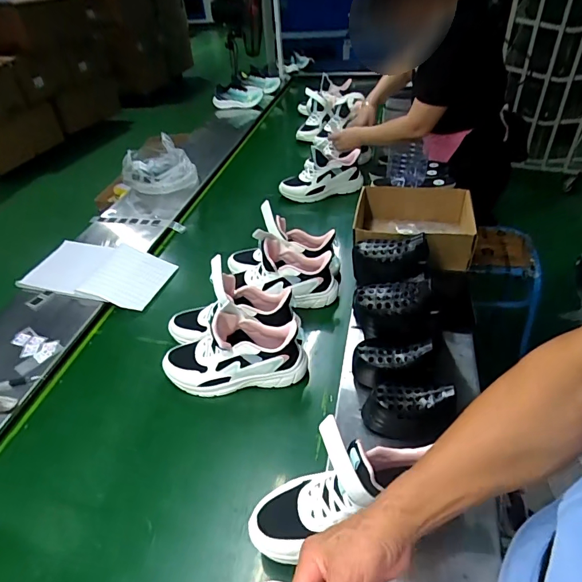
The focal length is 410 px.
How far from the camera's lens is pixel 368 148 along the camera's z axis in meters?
1.34

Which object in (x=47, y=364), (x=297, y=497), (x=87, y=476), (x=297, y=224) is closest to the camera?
(x=297, y=497)

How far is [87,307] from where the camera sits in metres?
0.97

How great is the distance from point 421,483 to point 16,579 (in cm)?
57.3

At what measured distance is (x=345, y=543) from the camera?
36.3 cm

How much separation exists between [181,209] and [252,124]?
1023mm

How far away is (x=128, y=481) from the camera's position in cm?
66.0

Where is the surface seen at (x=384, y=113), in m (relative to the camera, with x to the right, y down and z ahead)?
(0.377, -0.714, 1.651)

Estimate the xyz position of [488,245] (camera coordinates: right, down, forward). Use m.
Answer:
(0.597, -0.137, 1.238)

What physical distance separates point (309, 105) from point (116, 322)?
1235 millimetres

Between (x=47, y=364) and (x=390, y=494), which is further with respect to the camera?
(x=47, y=364)

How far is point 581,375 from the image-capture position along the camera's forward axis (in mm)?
343

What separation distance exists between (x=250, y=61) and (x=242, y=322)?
2.12 metres

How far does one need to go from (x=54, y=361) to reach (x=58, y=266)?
283mm

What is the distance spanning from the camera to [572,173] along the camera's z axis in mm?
2362

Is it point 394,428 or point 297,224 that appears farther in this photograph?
point 297,224

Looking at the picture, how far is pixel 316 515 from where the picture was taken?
50.3cm

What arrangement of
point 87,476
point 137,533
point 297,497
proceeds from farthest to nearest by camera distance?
point 87,476 > point 137,533 > point 297,497

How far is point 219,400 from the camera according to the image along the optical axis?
0.76 metres

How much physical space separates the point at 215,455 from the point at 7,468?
34.3 centimetres

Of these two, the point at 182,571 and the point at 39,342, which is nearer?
the point at 182,571

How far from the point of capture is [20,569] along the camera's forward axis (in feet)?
1.87

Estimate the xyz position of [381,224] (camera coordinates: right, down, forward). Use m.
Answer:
(0.246, -0.182, 1.117)
